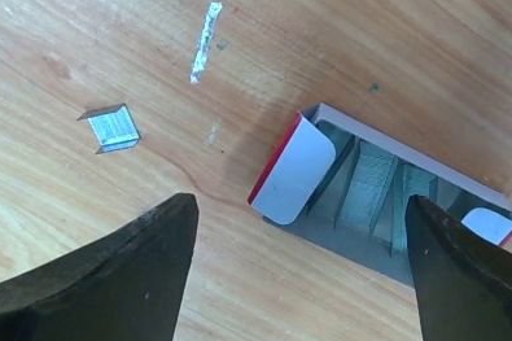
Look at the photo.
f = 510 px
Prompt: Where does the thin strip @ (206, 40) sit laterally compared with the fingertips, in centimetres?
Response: left: 2.7cm

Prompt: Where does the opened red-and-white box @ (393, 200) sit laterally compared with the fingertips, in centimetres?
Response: right: 2.9cm

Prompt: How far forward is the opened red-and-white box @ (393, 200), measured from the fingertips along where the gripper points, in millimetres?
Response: 7mm

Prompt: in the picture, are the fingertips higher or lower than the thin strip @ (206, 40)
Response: lower

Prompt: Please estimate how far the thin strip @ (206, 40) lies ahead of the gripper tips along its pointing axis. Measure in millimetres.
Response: 35mm

